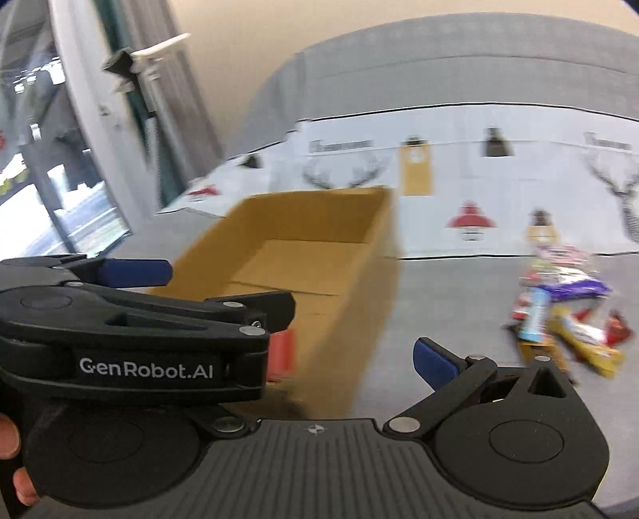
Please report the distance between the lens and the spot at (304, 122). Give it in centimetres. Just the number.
63.5

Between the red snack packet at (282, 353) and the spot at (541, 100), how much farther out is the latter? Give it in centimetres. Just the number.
6.1

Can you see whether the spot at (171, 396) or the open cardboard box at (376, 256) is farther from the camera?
open cardboard box at (376, 256)

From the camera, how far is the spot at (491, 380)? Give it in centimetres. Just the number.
7.6

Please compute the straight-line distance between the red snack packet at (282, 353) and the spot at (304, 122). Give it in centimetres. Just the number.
52.2

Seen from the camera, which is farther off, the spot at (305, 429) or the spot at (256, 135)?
spot at (256, 135)

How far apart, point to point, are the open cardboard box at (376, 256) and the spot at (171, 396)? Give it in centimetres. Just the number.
30.6

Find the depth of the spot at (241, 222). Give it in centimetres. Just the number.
55.0

